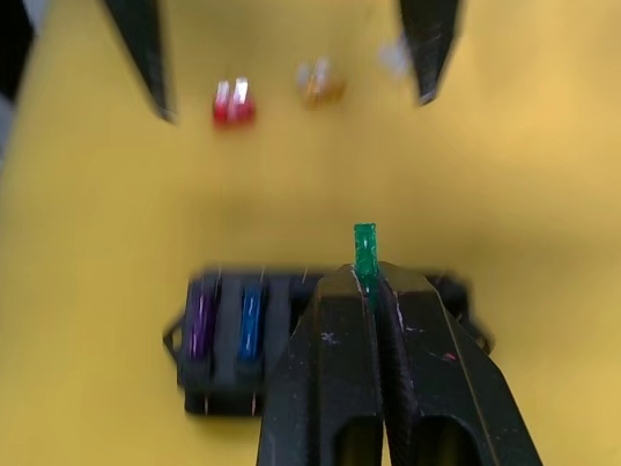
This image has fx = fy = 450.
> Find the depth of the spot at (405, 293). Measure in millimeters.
76 mm
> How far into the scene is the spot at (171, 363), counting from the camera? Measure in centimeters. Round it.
16 cm
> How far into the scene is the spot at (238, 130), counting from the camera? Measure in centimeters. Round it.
20 cm
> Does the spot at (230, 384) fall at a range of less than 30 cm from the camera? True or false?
true
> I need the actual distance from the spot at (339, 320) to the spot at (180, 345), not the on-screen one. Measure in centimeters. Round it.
9 cm
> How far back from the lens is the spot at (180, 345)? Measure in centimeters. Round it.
14 cm
